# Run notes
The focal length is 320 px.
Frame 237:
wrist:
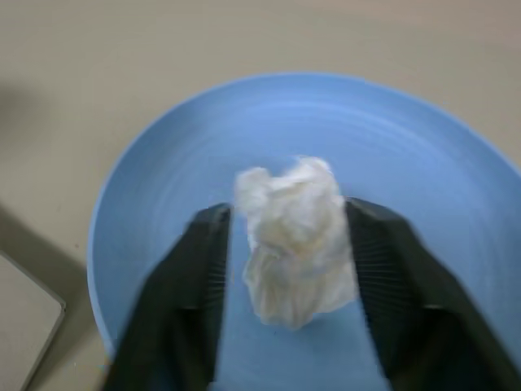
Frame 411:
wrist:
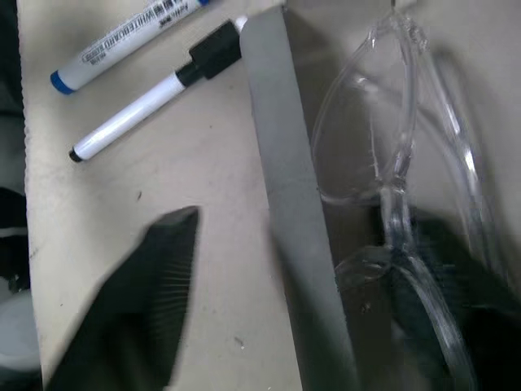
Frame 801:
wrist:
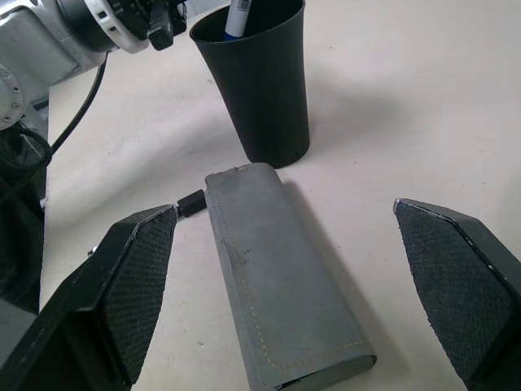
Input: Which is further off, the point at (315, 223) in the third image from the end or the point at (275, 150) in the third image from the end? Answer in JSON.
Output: {"value": "point at (275, 150) in the third image from the end"}
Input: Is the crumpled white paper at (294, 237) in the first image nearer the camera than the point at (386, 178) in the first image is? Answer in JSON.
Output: {"value": true}
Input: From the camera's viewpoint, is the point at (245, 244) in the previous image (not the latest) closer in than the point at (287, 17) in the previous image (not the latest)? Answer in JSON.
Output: {"value": false}
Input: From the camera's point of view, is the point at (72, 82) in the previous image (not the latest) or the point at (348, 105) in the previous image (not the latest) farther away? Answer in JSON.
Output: {"value": "point at (72, 82) in the previous image (not the latest)"}
